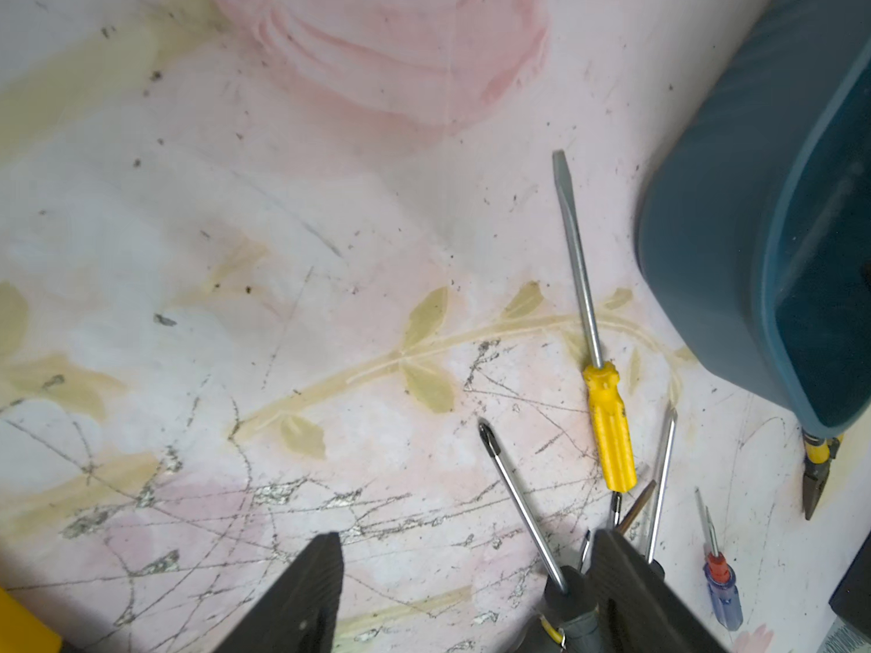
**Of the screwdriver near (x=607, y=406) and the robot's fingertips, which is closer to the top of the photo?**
the screwdriver near (x=607, y=406)

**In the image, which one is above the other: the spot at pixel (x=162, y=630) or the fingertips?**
the fingertips

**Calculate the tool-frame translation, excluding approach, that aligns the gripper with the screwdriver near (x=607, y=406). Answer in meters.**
right: 0.068 / down: 0.026

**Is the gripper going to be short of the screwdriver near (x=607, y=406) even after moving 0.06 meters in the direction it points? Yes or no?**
yes

